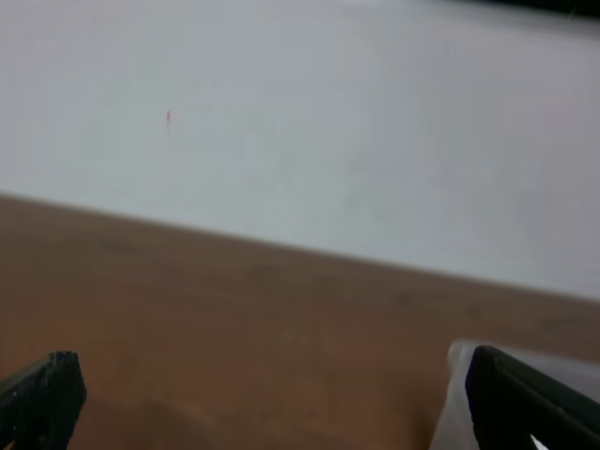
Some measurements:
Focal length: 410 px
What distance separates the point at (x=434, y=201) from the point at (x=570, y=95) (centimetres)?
21.3
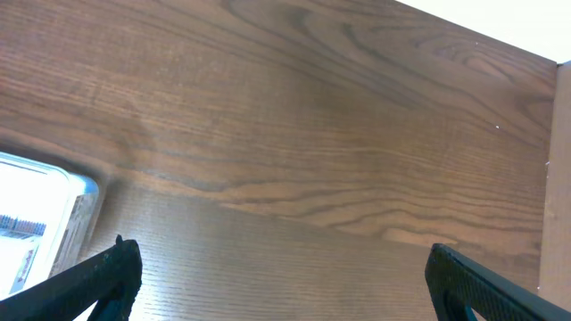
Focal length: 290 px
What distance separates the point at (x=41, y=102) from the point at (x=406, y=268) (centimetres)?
49.9
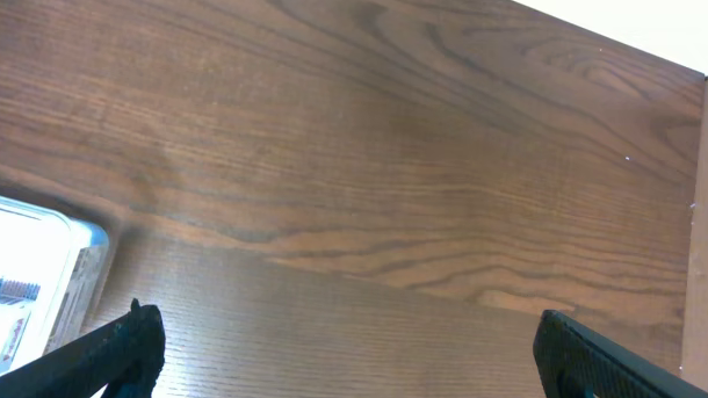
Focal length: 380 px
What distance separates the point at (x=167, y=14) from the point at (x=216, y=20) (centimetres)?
4.4
